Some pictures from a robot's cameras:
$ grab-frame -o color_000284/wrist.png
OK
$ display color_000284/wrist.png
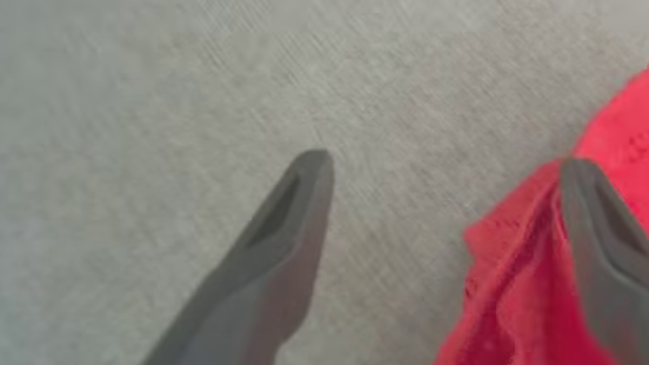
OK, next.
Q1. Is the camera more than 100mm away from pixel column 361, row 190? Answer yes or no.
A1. yes

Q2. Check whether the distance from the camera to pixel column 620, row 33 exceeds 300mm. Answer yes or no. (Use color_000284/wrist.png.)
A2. no

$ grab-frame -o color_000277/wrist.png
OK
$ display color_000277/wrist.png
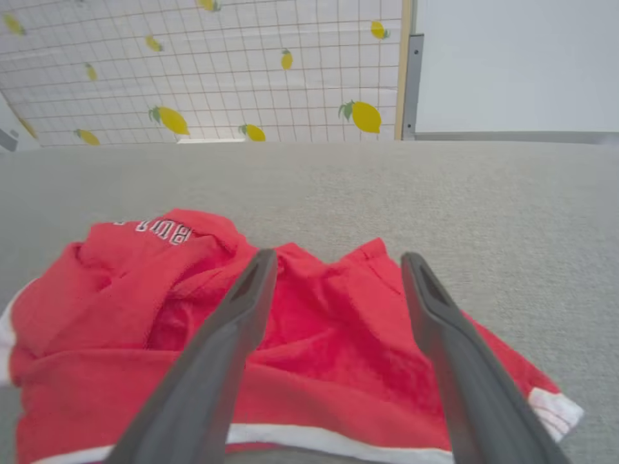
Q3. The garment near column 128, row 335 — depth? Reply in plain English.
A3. Looks like 154mm.

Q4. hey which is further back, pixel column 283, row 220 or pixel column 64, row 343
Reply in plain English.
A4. Pixel column 283, row 220 is the more distant one.

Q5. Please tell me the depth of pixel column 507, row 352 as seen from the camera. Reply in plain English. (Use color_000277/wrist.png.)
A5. Close to 176mm.

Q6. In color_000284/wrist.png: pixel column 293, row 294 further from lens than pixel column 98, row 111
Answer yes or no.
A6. no

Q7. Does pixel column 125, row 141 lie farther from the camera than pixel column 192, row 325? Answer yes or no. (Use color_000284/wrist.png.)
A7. yes

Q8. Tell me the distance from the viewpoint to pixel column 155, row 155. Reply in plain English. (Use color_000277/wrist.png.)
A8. Pixel column 155, row 155 sits about 439mm away.

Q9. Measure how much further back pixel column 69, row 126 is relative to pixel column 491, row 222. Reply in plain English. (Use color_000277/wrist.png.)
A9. Around 822mm, I think.

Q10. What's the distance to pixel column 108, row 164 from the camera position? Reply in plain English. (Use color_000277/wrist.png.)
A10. I'd estimate 433mm.

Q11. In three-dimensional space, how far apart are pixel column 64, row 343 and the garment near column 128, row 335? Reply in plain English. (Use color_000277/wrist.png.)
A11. About 30mm apart.

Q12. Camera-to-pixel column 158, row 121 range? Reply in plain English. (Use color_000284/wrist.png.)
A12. Depth: 204mm.

